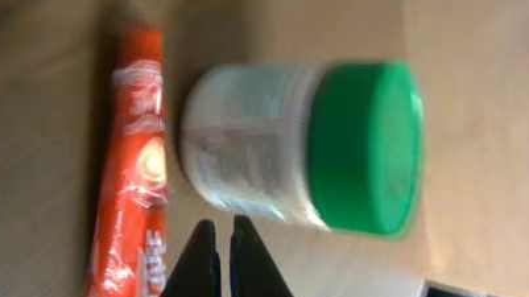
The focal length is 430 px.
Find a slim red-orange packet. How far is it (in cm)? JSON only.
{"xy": [131, 230], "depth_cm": 14.5}
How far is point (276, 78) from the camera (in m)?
0.167
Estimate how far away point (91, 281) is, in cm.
14.4
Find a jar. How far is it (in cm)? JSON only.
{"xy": [301, 147], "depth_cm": 14.8}
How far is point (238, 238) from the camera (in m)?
0.081
